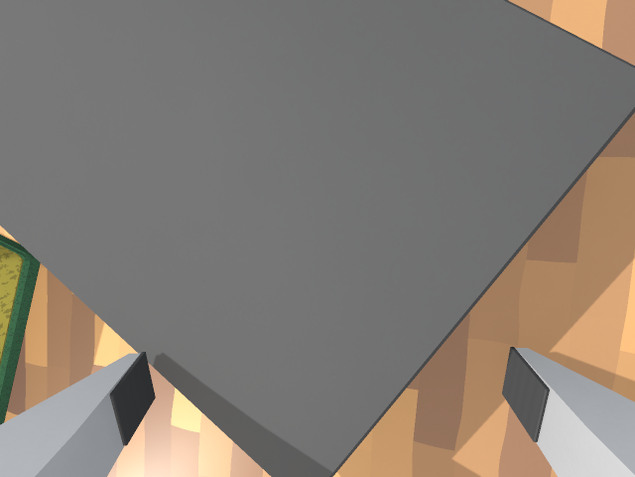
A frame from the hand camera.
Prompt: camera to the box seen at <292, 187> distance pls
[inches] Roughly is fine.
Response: 3 in

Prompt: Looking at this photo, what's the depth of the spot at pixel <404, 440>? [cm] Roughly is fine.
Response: 11 cm

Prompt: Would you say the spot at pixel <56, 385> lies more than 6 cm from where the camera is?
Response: yes

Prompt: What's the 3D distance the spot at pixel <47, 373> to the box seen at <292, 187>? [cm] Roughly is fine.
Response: 14 cm

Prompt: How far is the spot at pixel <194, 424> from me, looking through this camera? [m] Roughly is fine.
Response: 0.13 m

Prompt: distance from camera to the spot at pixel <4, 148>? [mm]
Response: 102 mm

